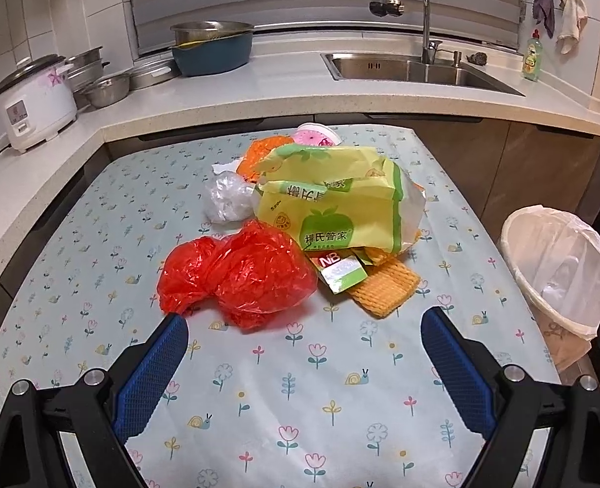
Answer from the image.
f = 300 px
<question>Who's closer to the camera, point (328,445) or point (253,319)? Tell me briefly.</question>
<answer>Point (328,445), it seems.</answer>
<question>Give me the range from the camera to point (482,390). Give it in cm. Tell me briefly.</question>
<answer>Somewhere near 6.5 cm.</answer>
<question>Can you tell if point (522,27) is more than 40 cm away from the camera?</question>
<answer>yes</answer>
<question>What's the camera-distance offset of point (46,202) beyond point (318,441) (cm)? Tell me briefly.</question>
<answer>That's about 21.0 cm.</answer>
